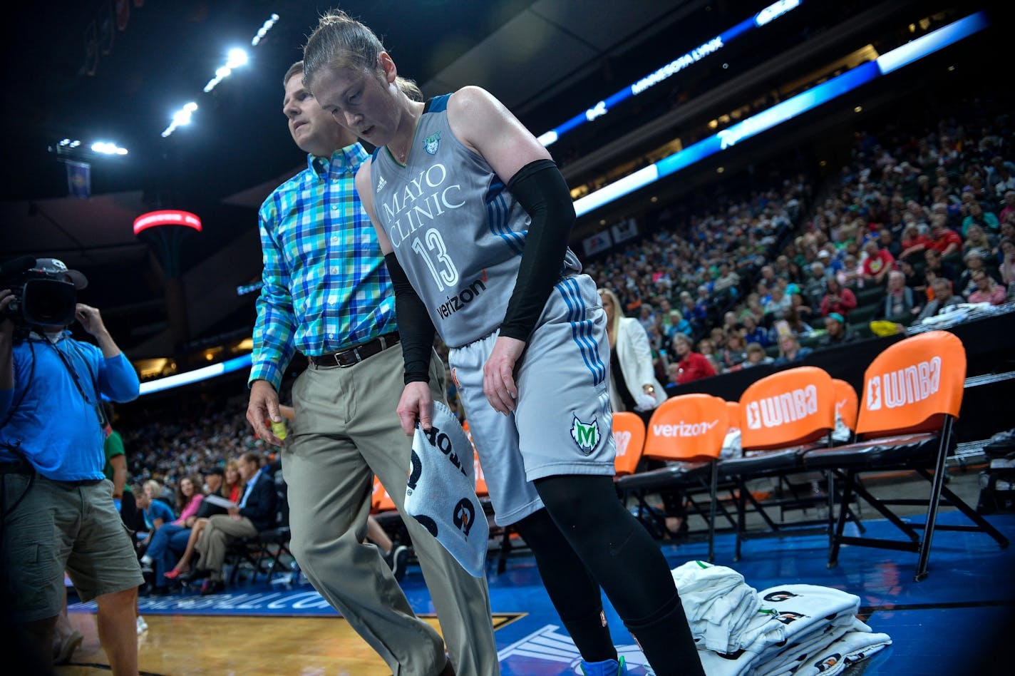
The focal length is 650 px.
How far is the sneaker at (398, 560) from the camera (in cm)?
395.9
